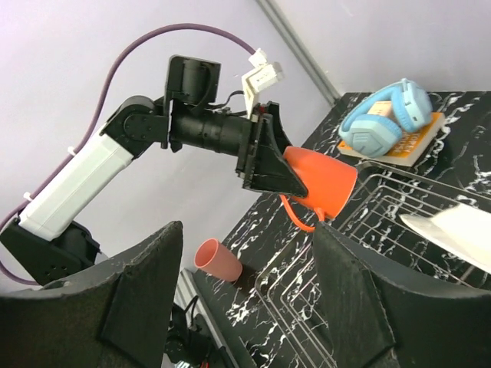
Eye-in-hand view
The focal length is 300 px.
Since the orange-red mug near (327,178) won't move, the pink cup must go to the right in the image to meet it.
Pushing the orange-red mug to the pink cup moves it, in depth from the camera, farther
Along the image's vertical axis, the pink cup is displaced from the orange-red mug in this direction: down.
